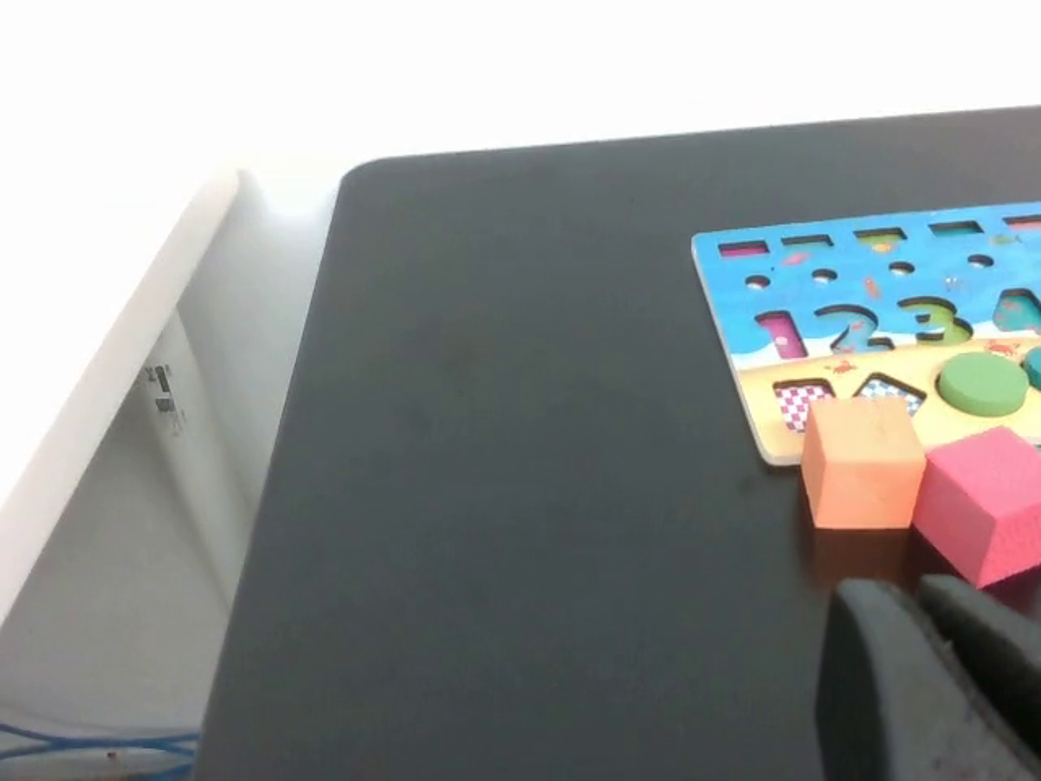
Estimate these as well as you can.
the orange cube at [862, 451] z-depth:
14.0 inches.
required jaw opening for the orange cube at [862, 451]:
1.7 inches.
